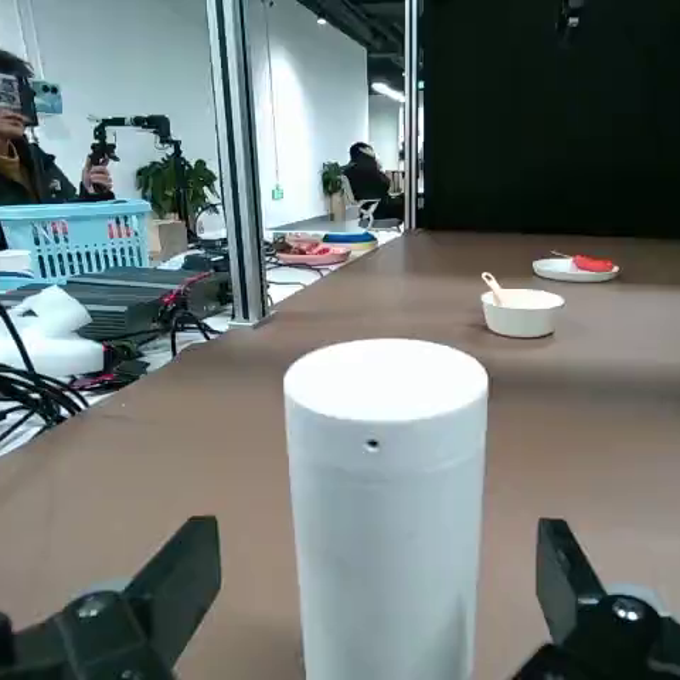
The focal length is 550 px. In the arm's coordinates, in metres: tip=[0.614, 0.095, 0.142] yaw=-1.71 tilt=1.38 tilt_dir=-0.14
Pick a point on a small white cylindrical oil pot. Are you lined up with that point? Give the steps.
Small white cylindrical oil pot: at (387, 512)
Where the gripper would land if it went straight down: (381, 526)
Gap right in the picture ~ 0.003 m
Gap up in the picture ~ -0.012 m (as if seen from straight overhead; perspective puts the point's pixel above the landing spot)
Picture right, in the arm's axes = (cos(yaw), sin(yaw)) = (cos(-1.71), sin(-1.71)) = (-0.139, -0.990)
Picture up, in the arm's axes = (-sin(yaw), cos(yaw)) = (0.990, -0.139)
Move = gap right * picture right + gap up * picture up = 0.003 * (-0.139, -0.990) + (-0.012) * (0.990, -0.139) = (-0.012, -0.001) m
Target = tip + move = (0.614, 0.095) + (-0.012, -0.001) = (0.602, 0.094) m
Length of the move = sqrt((-0.012)**2 + (-0.001)**2) = 0.012 m
Lined up (within 0.02 m)? 0.012 < 0.02, so yes
